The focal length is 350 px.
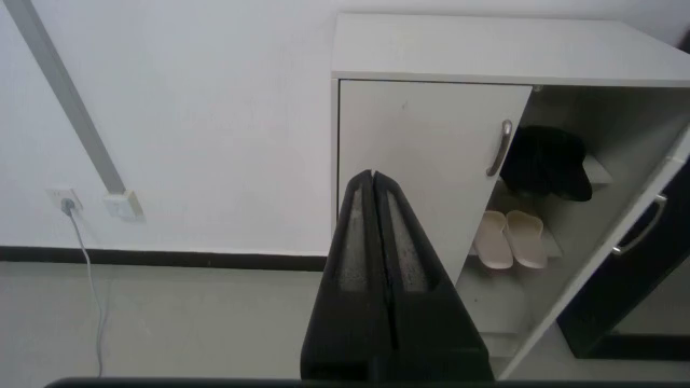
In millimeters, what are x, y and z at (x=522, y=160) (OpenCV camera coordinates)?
(285, -64, 562)

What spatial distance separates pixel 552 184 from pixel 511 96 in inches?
8.05

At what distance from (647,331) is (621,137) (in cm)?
54.8

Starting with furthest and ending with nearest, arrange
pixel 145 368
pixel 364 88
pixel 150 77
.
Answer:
1. pixel 145 368
2. pixel 150 77
3. pixel 364 88

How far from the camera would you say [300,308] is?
0.918 m

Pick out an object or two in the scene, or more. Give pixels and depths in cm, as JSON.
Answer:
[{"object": "black slippers", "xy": [550, 162], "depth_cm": 56.3}, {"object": "white slippers", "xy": [509, 237], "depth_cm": 69.8}]

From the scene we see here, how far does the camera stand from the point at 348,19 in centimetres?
53.4

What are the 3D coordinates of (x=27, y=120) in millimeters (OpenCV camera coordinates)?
(-641, -161, 707)

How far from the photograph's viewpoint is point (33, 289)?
938 millimetres

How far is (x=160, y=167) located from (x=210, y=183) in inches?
4.40

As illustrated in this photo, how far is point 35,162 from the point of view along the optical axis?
2.540ft

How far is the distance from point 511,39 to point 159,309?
97.1 cm

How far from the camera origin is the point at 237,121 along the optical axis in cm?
70.0

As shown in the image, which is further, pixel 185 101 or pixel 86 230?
pixel 86 230

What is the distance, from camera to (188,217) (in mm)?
875

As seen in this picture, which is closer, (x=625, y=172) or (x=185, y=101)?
(x=625, y=172)

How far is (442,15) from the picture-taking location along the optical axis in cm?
56.5

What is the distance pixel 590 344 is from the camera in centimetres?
78.7
